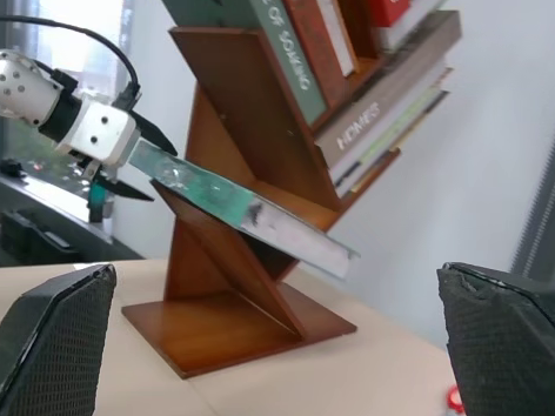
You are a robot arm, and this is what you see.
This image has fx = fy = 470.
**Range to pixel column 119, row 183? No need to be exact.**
It's roughly 43 centimetres from the lens.

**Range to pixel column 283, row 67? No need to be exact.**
It's roughly 44 centimetres from the lens.

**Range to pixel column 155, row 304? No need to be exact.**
It's roughly 58 centimetres from the lens.

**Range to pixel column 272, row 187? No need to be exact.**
It's roughly 62 centimetres from the lens.

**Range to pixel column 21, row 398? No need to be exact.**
It's roughly 6 centimetres from the lens.

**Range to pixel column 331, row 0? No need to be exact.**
It's roughly 46 centimetres from the lens.

